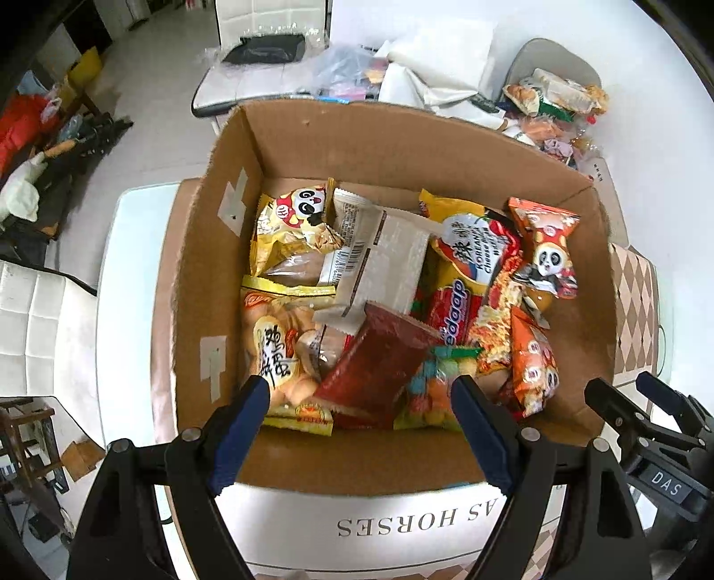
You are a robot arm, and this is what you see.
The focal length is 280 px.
### Tell me the distance from the viewpoint to the spot at pixel [468, 193]. I need it in inches.
approx. 9.3 inches

### Need depth of the spot at pixel [202, 369] from the camera. I need it in inches.
approx. 6.0 inches

### Please report the distance between the lens and the spot at pixel [246, 133]. I need it in inches.
approx. 6.6 inches

